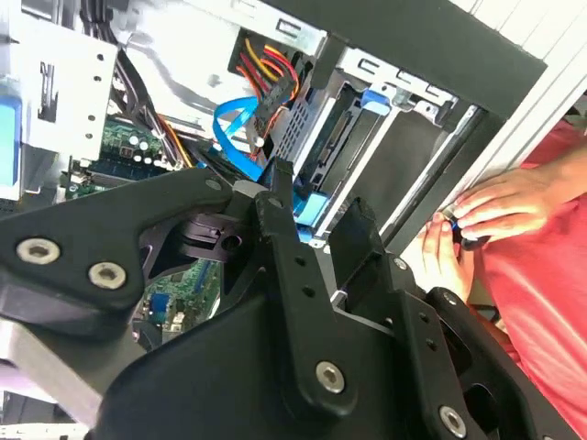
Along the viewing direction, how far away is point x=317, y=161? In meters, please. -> 0.241 m.
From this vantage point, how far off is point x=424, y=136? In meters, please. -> 0.275 m.
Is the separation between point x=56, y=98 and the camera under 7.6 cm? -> No.
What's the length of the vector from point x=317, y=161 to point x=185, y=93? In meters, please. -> 0.173 m.
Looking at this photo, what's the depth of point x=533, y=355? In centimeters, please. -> 64.9 cm.
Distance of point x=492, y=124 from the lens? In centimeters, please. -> 22.5 cm.
